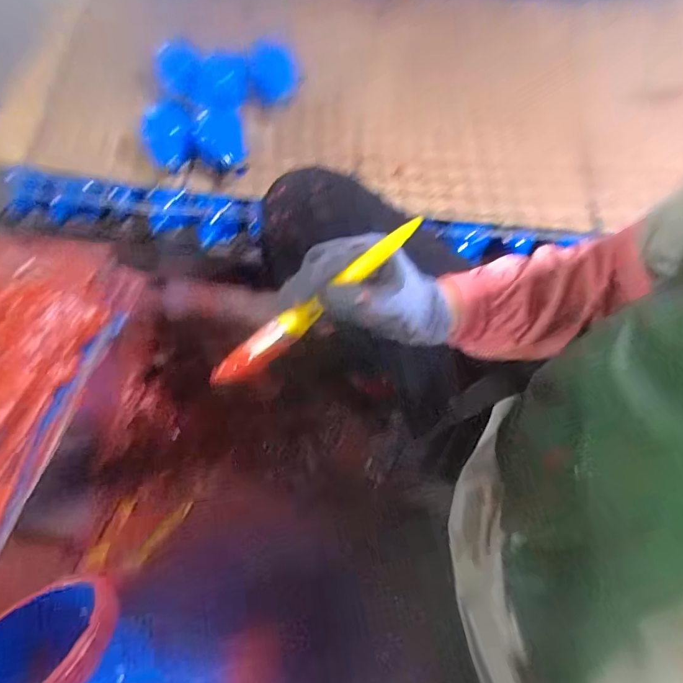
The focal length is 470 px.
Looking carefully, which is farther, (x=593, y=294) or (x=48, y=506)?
(x=48, y=506)

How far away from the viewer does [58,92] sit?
0.69 m

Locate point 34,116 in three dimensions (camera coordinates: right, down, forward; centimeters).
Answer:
(-51.0, -37.4, 72.6)

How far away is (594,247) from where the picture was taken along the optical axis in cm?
41.2

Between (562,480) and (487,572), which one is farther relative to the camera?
(487,572)

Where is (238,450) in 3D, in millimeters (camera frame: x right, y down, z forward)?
(-163, 169, 746)

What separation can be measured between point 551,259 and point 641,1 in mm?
871

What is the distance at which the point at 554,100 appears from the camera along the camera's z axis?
2.685 feet

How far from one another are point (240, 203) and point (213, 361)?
10.86 inches

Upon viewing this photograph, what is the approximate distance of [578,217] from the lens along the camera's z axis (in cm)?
69.5

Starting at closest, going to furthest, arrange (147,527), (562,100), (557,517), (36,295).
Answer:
(557,517), (36,295), (147,527), (562,100)

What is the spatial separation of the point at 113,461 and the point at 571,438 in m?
0.68

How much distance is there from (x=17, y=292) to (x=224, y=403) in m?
0.40

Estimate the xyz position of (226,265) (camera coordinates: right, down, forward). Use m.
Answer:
(-0.213, -0.142, 0.847)

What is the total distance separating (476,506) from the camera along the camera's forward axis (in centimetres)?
35.8

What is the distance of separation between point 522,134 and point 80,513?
91.7 centimetres

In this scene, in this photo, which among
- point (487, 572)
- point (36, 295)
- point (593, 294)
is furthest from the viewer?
point (36, 295)

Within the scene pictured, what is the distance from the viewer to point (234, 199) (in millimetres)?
733

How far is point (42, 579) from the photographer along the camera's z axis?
2.090 feet

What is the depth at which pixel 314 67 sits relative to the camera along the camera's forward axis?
31.84 inches

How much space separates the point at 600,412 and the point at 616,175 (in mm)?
625

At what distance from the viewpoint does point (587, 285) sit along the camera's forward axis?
1.309ft

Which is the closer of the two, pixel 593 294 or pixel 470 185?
pixel 593 294
